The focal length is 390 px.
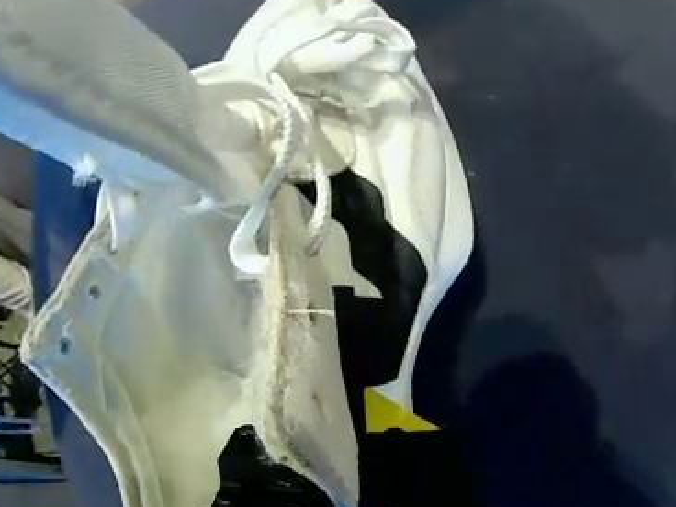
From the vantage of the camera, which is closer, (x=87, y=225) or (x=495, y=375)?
(x=495, y=375)

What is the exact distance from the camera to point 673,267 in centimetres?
15.8

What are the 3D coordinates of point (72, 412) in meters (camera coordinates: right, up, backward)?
(-0.279, -0.167, -0.311)

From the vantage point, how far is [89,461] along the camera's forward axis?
0.285m

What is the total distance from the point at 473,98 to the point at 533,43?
7.5 centimetres

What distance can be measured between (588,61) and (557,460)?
0.262m

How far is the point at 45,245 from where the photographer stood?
428mm

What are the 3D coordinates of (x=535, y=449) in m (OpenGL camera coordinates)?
(0.103, -0.104, -0.166)

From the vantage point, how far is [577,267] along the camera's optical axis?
7.24 inches

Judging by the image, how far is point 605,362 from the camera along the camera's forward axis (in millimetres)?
163

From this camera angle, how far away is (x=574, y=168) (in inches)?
7.82

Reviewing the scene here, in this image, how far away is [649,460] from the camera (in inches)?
5.29

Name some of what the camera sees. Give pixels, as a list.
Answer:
- tongue (52, 54)
- shoe (217, 294)

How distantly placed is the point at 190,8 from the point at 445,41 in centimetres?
41.5

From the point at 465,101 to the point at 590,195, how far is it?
10.5 cm

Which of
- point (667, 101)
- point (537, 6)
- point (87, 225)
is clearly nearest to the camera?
point (667, 101)

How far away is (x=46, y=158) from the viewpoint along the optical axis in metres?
0.521

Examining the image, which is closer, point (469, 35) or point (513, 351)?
point (513, 351)
